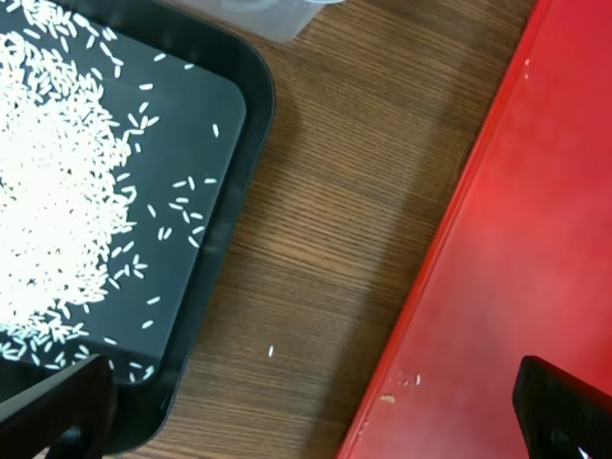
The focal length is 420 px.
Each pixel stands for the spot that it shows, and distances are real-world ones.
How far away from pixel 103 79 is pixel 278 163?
0.09 meters

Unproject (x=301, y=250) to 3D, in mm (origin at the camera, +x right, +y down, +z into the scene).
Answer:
(-2, 11, 221)

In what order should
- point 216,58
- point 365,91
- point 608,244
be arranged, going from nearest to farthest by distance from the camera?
point 216,58
point 365,91
point 608,244

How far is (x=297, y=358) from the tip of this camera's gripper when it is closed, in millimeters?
143

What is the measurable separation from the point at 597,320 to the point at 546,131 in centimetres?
13.1

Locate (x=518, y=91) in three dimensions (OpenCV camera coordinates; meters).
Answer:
(0.117, -0.076, 0.223)

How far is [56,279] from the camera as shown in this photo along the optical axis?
199mm

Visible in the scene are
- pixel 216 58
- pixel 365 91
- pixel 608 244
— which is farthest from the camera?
pixel 608 244

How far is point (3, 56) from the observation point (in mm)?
180

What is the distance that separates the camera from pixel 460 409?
0.26 meters

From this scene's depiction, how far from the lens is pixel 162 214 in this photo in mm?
203

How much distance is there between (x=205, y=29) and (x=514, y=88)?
16.5 cm

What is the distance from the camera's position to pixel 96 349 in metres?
0.21

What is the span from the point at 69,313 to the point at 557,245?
0.895 feet

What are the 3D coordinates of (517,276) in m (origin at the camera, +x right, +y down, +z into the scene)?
(0.127, 0.028, 0.245)

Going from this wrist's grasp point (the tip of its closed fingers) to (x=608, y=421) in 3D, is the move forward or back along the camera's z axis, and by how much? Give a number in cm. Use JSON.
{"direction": "back", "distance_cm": 3.1}

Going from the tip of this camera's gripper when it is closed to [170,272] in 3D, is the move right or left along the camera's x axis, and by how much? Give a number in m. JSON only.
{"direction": "left", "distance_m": 0.070}

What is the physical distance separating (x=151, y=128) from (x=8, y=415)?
0.496 feet

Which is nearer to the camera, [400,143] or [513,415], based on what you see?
[400,143]

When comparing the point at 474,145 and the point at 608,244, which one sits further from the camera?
the point at 608,244

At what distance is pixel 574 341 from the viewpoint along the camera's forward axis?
26.1cm

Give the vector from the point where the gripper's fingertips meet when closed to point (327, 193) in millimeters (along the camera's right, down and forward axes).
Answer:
(9, -53, 123)

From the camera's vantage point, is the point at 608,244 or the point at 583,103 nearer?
the point at 583,103

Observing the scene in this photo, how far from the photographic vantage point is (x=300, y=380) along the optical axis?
235mm

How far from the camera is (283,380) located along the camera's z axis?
23.4 centimetres

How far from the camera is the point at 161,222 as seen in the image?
0.20 meters

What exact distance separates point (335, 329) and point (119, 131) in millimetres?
150
